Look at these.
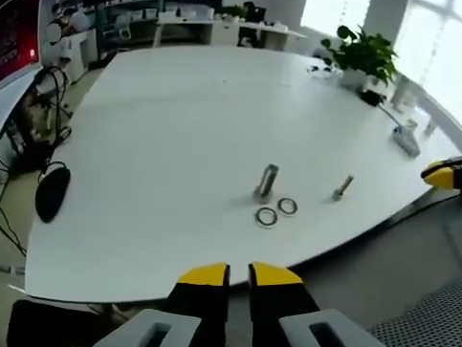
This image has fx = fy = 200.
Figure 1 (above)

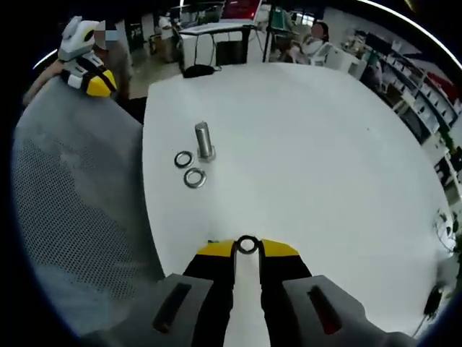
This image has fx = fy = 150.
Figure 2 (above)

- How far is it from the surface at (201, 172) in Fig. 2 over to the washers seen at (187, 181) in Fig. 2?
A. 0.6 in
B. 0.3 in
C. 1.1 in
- C
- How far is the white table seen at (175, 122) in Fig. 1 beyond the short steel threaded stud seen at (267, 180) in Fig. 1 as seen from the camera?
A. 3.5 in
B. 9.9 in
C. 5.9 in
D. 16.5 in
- C
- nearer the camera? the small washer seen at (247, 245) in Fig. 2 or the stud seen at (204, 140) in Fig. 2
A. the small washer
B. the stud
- A
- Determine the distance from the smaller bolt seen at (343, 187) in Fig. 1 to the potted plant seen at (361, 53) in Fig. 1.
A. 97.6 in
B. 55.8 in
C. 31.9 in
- C
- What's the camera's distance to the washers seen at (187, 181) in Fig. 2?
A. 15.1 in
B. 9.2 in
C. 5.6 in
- B
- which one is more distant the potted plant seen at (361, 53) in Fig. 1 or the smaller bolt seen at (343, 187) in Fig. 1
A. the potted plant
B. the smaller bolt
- A
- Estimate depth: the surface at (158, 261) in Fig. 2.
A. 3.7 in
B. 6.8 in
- B
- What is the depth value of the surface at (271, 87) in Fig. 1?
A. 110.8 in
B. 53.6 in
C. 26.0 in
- C
